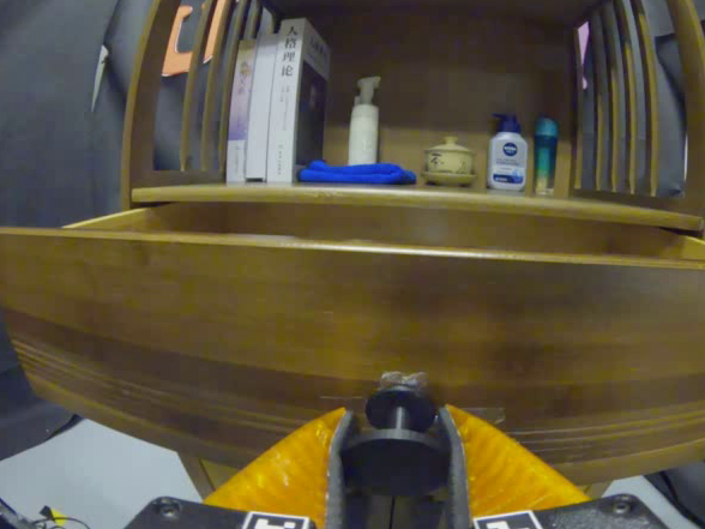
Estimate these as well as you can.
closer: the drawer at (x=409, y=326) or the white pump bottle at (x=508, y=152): the drawer
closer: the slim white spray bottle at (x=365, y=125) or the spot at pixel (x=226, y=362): the spot at pixel (x=226, y=362)
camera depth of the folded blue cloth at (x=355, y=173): 48.6 centimetres
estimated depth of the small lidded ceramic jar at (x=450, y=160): 52.0 centimetres
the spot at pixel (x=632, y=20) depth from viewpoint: 29.5 centimetres
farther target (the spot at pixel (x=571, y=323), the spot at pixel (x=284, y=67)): the spot at pixel (x=284, y=67)
